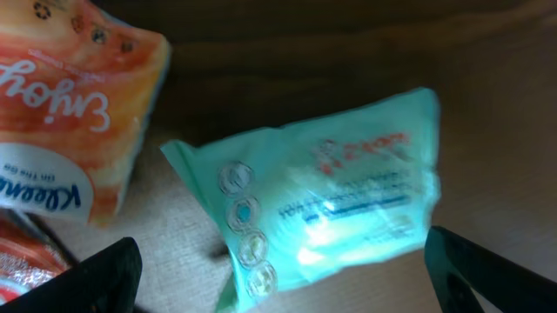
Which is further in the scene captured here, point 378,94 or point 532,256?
point 532,256

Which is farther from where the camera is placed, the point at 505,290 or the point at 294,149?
the point at 294,149

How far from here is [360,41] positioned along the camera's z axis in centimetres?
14.1

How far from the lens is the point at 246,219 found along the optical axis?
0.372 ft

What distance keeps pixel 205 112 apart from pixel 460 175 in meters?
0.153

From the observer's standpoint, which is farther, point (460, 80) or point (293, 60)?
point (460, 80)

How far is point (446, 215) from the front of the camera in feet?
0.564

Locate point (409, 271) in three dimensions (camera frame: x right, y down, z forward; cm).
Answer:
(8.2, 7.1, 17.2)

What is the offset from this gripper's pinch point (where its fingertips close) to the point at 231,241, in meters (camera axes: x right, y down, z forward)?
(-0.017, -0.001, 0.017)

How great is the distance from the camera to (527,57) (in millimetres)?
169

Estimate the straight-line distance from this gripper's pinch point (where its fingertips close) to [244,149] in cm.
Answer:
4.5

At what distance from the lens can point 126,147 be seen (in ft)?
0.322

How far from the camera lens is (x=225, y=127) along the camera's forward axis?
0.431ft

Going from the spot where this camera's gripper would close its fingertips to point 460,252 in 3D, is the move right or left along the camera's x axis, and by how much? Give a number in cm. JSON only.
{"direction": "right", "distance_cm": 5.1}

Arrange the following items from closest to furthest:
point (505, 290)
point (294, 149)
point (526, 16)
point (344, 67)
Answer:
point (505, 290) → point (294, 149) → point (344, 67) → point (526, 16)

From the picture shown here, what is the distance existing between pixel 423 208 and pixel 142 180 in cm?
13.1

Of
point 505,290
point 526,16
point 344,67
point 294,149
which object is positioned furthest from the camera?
point 526,16

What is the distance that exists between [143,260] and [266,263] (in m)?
0.060

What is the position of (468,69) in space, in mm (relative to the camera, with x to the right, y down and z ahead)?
(110, -49, 160)

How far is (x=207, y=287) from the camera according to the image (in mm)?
141

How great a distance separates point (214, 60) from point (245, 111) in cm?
2.6

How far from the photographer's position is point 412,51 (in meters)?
0.149

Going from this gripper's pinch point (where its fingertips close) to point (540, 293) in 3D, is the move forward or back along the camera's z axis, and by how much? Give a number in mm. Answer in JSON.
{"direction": "back", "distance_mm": 37}

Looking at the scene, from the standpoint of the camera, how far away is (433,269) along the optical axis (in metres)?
0.089

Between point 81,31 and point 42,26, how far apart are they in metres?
0.010

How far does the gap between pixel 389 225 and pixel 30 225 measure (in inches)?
6.05

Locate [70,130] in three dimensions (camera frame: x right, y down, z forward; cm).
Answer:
(-6.6, -0.8, 8.9)
